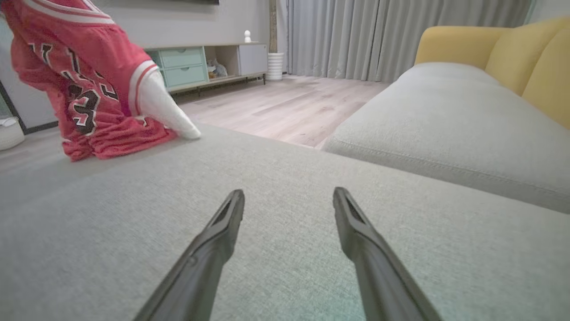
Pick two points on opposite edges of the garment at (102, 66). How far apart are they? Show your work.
Actual size ≈ 14.3 cm
Endpoints: (50, 101), (136, 45)
Apparent size = √((136 - 50)² + (101 - 45)²) = 103 px
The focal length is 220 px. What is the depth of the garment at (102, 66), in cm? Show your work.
Distance = focal length × actual size / apparent size = 220 × 14.3 / 103 = 30.5 cm
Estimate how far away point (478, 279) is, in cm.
14.2
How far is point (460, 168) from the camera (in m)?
0.384
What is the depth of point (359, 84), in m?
2.941
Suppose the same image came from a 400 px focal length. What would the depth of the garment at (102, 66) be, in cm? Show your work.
Distance = focal length × actual size / apparent size = 400 × 14.3 / 103 = 55.5 cm
